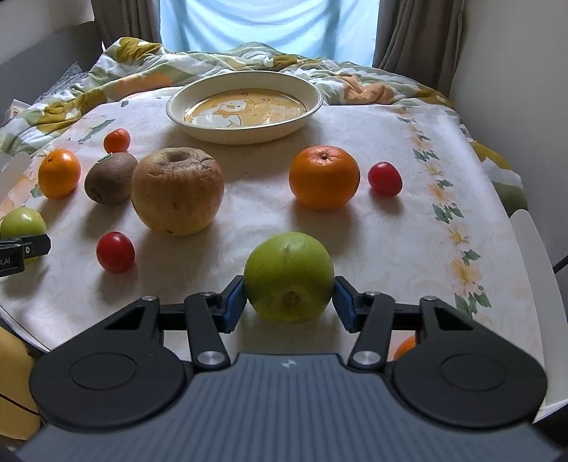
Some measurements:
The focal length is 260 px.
**Question:** Check if the surface at [270, 187] is closer to camera than the surface at [157, 78].
**Answer:** Yes.

**Question:** What depth would a depth sensor at the camera report for the surface at [202, 53] in inches?
**Answer:** About 34.6 inches.

**Question:** Checking: how far is the surface at [310, 25] from the surface at [270, 187] in inches?
**Answer:** About 56.5 inches.

**Question:** Is the surface at [416, 175] farther from the camera than the surface at [233, 288]?
**Answer:** Yes.

**Question:** Are the camera and the surface at [218, 177] separated by more than 3.3 inches?
**Answer:** Yes.

**Question:** How far off is the surface at [310, 25] from whoever took this picture in inches?
**Answer:** About 47.3 inches.

